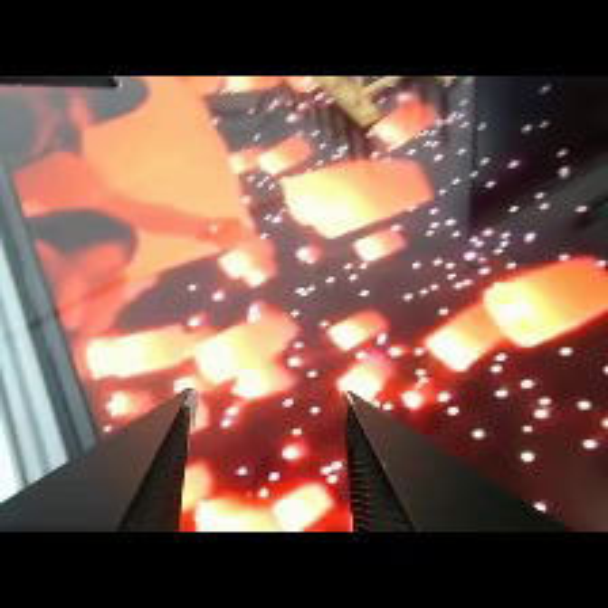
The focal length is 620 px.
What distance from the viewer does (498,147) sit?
0.521 m

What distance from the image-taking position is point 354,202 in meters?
0.536

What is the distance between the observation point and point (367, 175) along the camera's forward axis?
0.548 metres

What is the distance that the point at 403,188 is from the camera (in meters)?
0.528

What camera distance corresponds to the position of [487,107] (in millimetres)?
547

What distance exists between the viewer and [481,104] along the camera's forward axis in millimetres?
550
